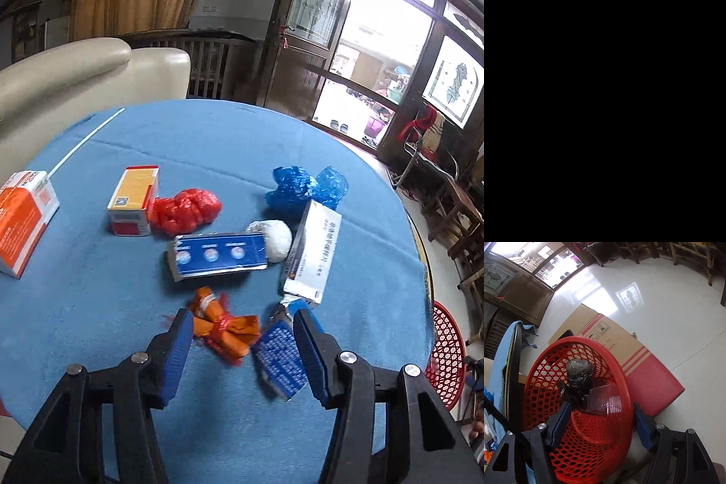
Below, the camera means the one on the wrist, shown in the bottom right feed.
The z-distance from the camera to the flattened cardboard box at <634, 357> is 10.7 inches.
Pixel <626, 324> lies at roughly 31.7 inches from the camera.
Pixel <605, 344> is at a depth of 12.7 inches.
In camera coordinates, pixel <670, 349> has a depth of 23.6 inches.
